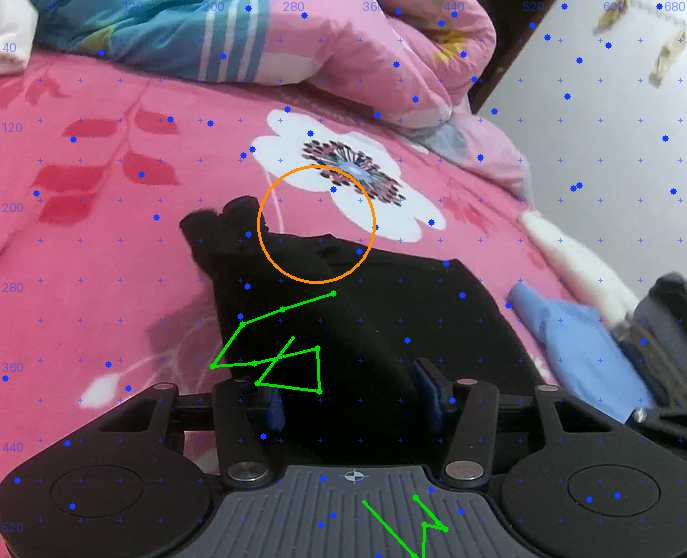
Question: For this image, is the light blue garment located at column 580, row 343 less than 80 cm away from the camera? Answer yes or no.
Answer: yes

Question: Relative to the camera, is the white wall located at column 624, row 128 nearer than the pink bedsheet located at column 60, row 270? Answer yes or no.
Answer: no

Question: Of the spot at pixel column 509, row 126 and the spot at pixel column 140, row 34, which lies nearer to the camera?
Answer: The spot at pixel column 140, row 34, by the look of it.

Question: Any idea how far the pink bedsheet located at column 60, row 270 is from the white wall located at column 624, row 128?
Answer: The distance is about 182.2 cm.

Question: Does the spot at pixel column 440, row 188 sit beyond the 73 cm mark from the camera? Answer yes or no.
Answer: no

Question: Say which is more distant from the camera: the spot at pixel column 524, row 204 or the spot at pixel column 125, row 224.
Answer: The spot at pixel column 524, row 204 is further.

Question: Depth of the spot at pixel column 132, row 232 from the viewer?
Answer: The depth is 18.3 cm.

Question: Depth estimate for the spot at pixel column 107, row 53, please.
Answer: Somewhere near 31.0 cm.

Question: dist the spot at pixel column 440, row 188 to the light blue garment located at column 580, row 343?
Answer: My estimate is 30.7 cm.

